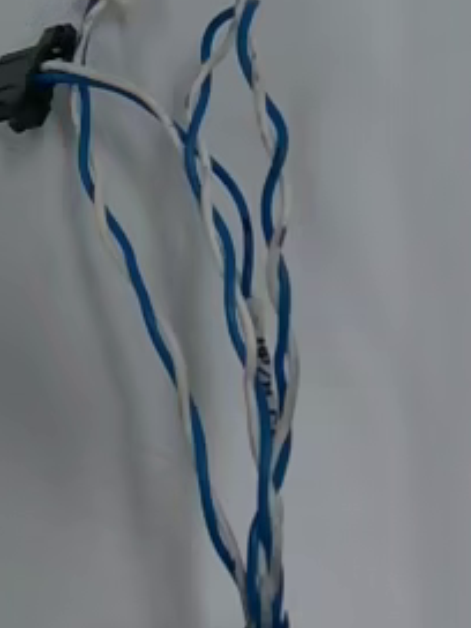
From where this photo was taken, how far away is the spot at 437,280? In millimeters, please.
around 127 mm

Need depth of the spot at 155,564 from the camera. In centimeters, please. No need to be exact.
around 13 cm

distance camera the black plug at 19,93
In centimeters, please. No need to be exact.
around 11 cm

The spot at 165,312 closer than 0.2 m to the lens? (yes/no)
yes

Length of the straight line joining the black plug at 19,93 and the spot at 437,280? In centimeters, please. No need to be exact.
around 6 cm

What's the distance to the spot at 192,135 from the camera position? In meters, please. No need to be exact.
around 0.12 m

